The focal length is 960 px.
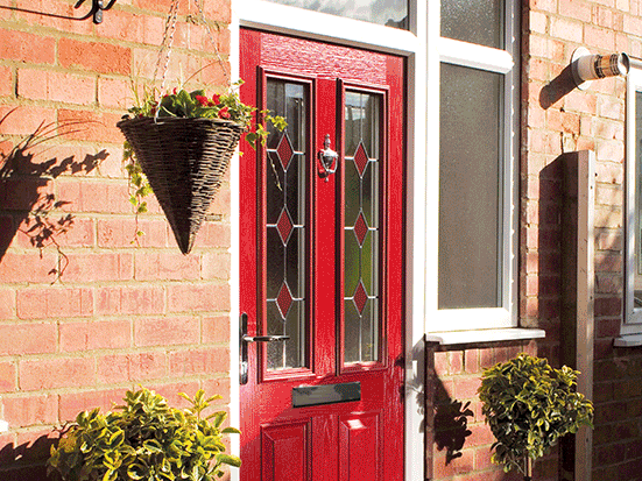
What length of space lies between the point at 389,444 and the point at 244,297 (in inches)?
38.3

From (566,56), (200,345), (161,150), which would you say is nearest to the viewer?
(161,150)

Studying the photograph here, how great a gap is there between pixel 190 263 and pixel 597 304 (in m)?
2.44

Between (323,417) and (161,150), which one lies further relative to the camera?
(323,417)

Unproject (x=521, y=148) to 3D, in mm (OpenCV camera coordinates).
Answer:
(954, -439, 4509)

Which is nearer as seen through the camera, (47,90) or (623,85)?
(47,90)

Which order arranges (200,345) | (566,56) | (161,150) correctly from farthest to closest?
1. (566,56)
2. (200,345)
3. (161,150)

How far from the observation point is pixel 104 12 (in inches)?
126

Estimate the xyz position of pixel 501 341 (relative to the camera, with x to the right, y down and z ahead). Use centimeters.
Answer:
(83, 47, 435)

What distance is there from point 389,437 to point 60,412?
150 centimetres

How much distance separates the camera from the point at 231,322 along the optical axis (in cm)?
348

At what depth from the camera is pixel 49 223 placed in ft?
10.0

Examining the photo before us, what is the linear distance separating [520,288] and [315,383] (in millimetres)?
1250

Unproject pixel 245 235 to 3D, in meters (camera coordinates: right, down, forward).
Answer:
(-0.28, -0.02, 3.61)

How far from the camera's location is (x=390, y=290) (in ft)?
13.3

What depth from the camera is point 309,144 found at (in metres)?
3.82

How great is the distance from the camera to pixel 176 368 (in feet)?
10.9

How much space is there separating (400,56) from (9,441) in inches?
87.9

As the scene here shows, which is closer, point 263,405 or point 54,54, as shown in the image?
point 54,54

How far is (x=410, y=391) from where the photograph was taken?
4.09 m

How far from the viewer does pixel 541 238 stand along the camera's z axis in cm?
458

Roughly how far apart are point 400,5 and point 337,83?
0.53 meters

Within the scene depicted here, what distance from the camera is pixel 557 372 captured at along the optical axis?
162 inches
